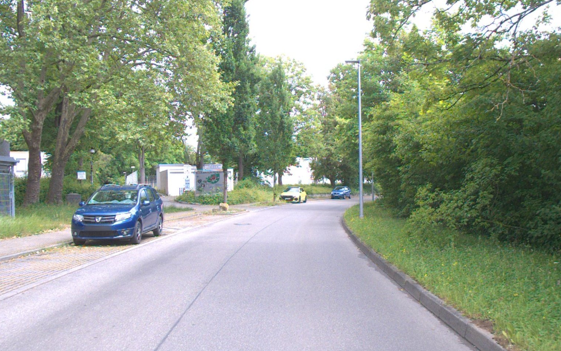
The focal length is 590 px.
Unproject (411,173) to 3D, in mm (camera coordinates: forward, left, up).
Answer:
(21789, -4779, 68)

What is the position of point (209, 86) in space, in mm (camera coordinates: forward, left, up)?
(26132, 3119, 3712)

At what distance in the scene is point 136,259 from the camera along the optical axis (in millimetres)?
12650

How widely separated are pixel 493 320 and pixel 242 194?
45.6 meters

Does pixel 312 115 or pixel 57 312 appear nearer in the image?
pixel 57 312

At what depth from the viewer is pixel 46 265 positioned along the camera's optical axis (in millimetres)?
11614

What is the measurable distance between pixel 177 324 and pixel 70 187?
34.9 metres

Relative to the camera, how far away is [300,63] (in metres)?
71.8

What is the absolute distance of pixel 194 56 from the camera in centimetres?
2598

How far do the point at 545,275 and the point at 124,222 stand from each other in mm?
10501

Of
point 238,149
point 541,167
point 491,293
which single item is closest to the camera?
point 491,293

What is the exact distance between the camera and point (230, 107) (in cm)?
3381

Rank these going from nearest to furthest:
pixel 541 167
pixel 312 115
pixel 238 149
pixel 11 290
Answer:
pixel 11 290 < pixel 541 167 < pixel 238 149 < pixel 312 115

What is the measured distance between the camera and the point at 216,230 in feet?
70.2

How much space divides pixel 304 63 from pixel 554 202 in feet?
204

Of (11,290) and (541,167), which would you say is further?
(541,167)

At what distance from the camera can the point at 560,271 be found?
27.9ft

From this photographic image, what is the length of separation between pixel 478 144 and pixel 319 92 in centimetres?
6536

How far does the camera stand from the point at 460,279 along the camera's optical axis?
809 centimetres

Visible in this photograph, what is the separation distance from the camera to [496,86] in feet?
40.5

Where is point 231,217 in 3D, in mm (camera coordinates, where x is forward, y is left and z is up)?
(29555, 2444, -2006)

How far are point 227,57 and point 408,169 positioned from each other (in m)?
15.1

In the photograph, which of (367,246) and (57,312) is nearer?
(57,312)
